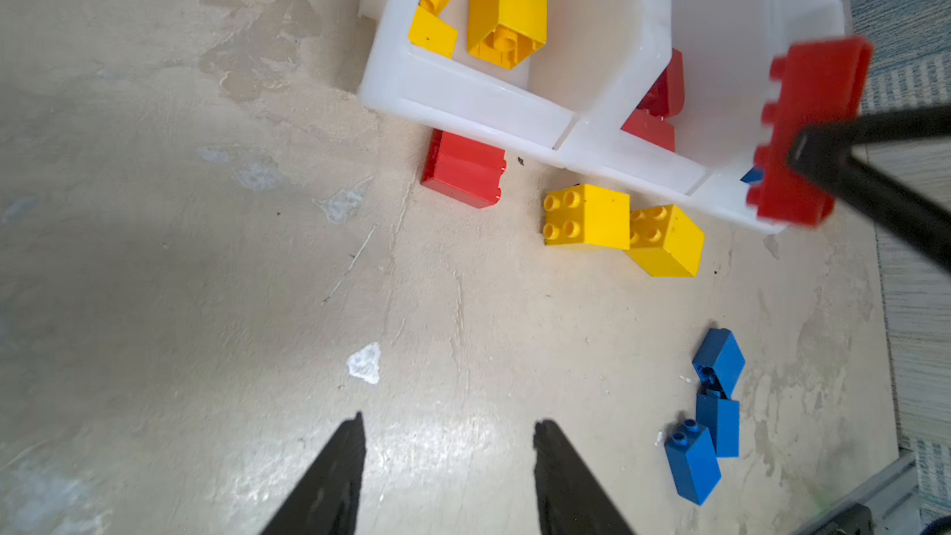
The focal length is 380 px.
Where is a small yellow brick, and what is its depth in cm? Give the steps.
Position in the image: (506, 26)
Edges: (470, 7), (546, 13)
Size in pixels = sqrt((546 - 470)^2 + (13 - 7)^2) = 76 px
Physical size: about 4.2 cm
Depth = focal length * physical size / size in pixels = 380 * 4.2 / 76 = 21.0 cm
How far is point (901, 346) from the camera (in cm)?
51.1
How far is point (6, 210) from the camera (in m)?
0.12
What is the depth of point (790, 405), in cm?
35.7
